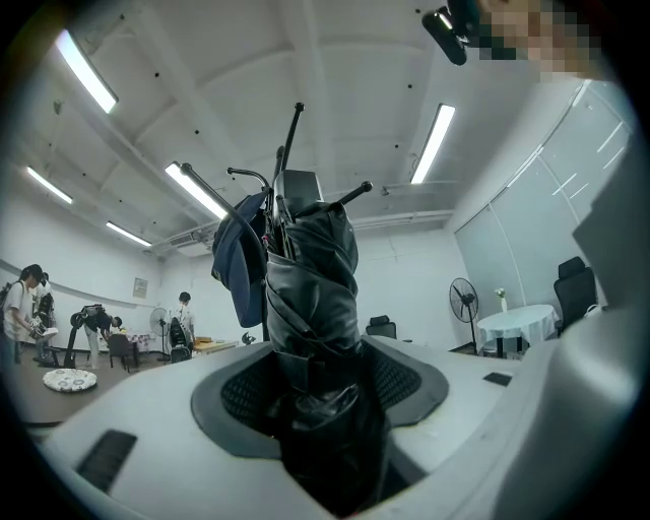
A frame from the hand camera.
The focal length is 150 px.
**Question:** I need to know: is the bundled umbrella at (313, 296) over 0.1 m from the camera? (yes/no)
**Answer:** no

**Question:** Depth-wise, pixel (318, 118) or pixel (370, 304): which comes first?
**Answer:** pixel (318, 118)

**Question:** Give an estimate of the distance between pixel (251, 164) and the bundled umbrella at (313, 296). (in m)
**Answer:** 3.10

